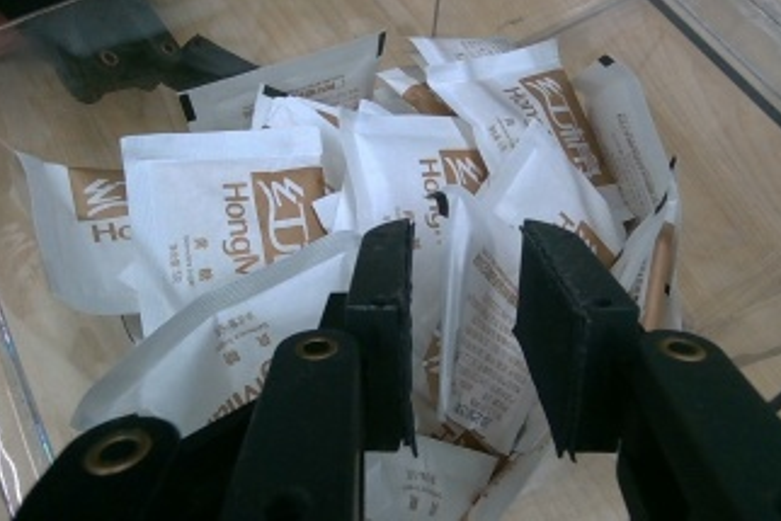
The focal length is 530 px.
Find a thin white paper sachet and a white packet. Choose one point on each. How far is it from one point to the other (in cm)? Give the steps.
Thin white paper sachet: at (226, 187), depth ≈ 13.4 cm
White packet: at (76, 195), depth ≈ 13.5 cm
Difference across the image ≈ 4.0 cm
Depth difference = 13.5 − 13.4 = 0.1 cm
Straight-line distance = √(difference across the image² + depth difference²) = √(4.0² + 0.1²) = 4.0 cm
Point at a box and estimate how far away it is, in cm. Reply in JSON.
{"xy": [777, 52], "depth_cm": 25.6}
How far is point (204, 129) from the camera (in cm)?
15.8
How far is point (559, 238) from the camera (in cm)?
9.6
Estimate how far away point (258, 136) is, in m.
0.14
